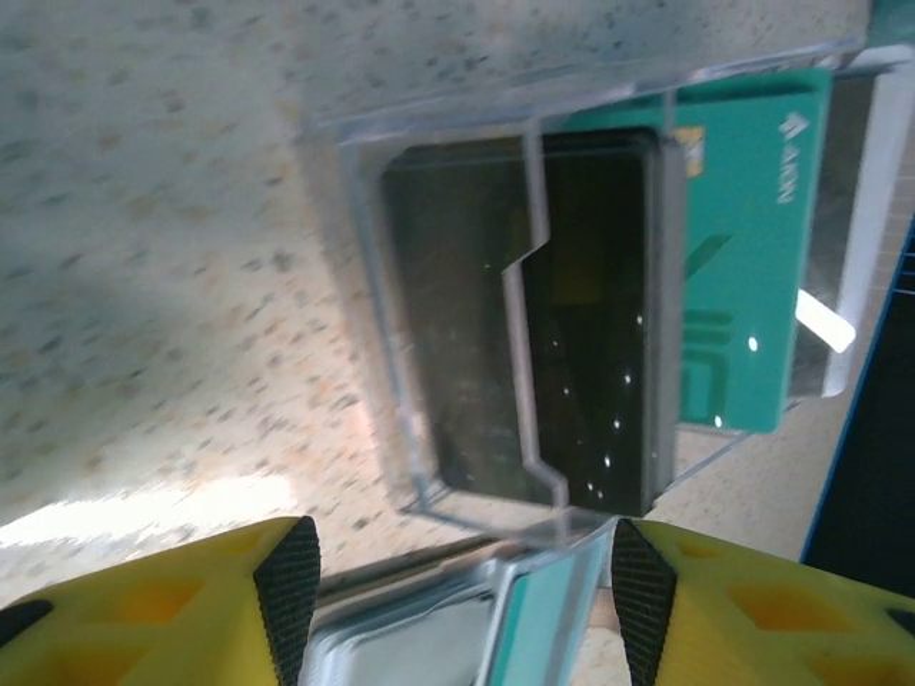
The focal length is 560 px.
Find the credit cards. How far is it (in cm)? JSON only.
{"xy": [737, 243], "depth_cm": 13.0}
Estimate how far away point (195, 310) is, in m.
0.107
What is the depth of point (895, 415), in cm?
54.3
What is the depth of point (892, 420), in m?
0.545
